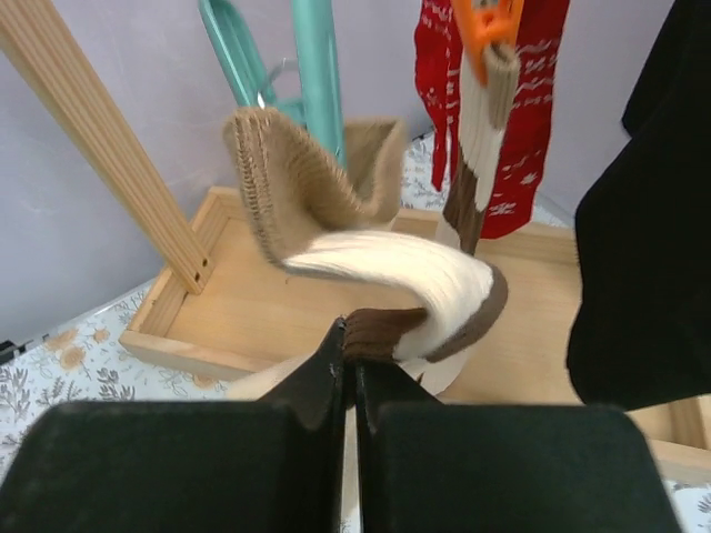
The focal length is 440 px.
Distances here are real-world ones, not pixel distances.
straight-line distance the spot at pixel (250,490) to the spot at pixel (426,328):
9 cm
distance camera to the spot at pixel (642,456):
3 cm
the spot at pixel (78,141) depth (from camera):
35 cm
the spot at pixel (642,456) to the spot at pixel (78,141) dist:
42 cm
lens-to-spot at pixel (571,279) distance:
50 cm
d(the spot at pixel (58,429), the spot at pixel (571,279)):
54 cm
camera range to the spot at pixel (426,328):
12 cm
